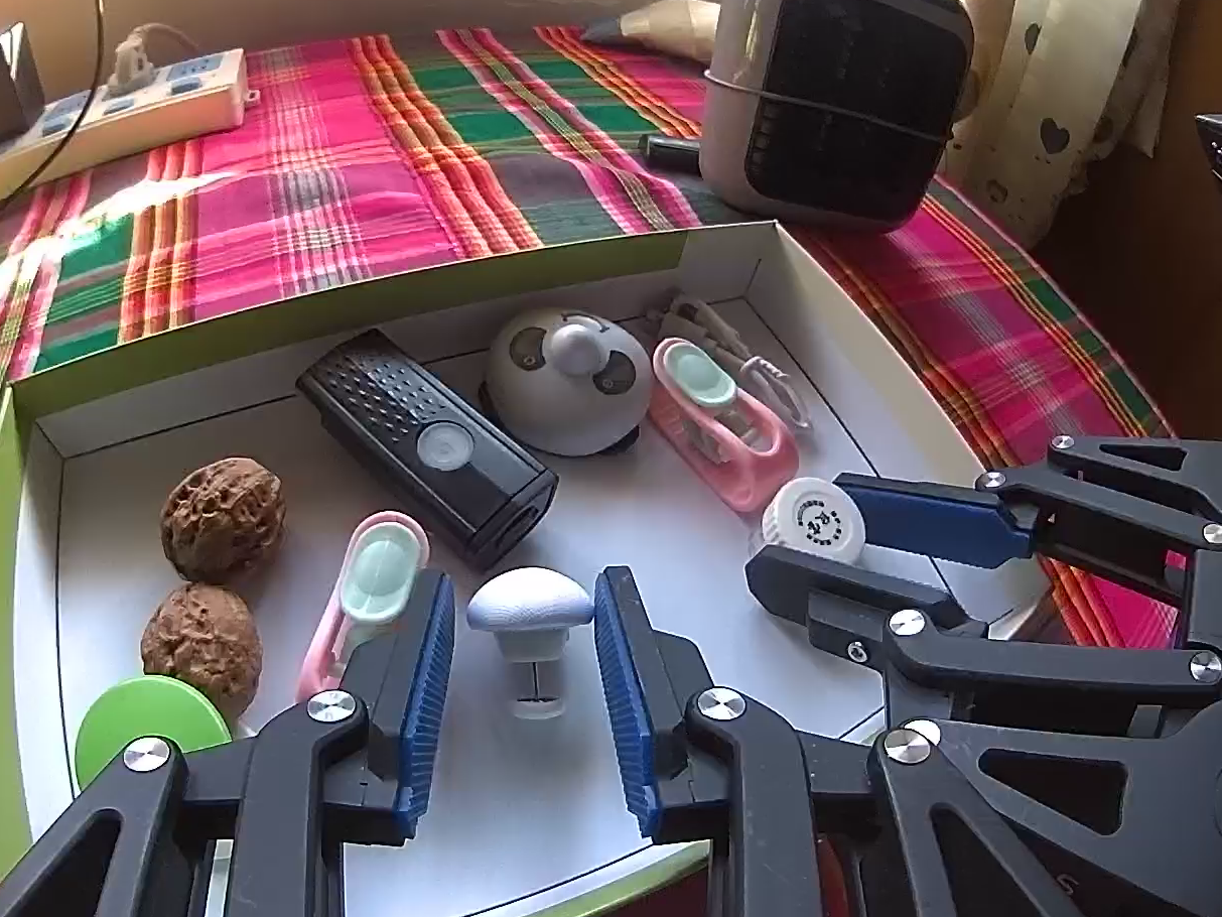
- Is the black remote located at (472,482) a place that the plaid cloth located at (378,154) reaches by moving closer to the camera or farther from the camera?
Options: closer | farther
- closer
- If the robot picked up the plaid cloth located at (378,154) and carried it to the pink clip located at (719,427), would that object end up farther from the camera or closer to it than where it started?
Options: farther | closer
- closer
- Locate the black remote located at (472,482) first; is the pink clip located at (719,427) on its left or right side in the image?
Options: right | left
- right
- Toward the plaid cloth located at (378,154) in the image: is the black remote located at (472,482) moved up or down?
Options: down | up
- up
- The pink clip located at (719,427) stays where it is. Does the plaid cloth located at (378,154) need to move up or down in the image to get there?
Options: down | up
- down
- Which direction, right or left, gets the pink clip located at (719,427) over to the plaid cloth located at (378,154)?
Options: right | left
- left
